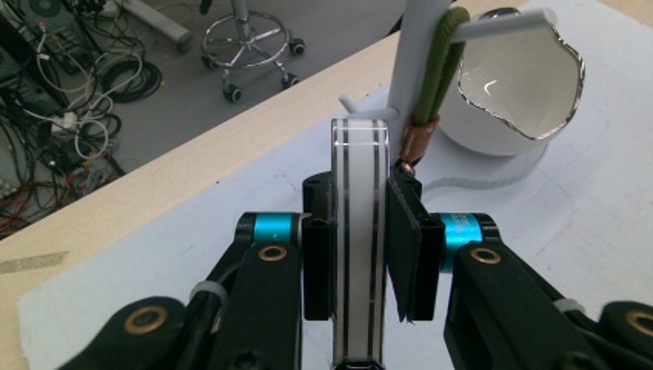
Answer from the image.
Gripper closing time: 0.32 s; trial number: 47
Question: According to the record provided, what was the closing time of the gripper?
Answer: 0.32 s

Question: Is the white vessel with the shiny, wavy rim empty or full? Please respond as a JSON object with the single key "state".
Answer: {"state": "empty"}

Question: Range to the point at (359,232) in mm? Tell me briefly.
Answer: Roughly 93 millimeters from the viewpoint.

Question: Any idea how far the point at (117,176) is from the point at (388,184) in mm? Answer in a sentence.
Answer: The distance is about 1225 millimeters.

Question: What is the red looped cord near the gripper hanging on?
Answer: The cord is green; it hangs on a white peg.

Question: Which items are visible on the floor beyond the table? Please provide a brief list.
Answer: Wheeled stool base, tangled cables

Question: distance from camera to the point at (237,76) in mm? Tell me briefly.
Answer: Roughly 1337 millimeters.

Question: Estimate the true distance between the point at (287,293) and the point at (359,232). I need it in mm. Tell me briefly.
Answer: Roughly 37 millimeters.

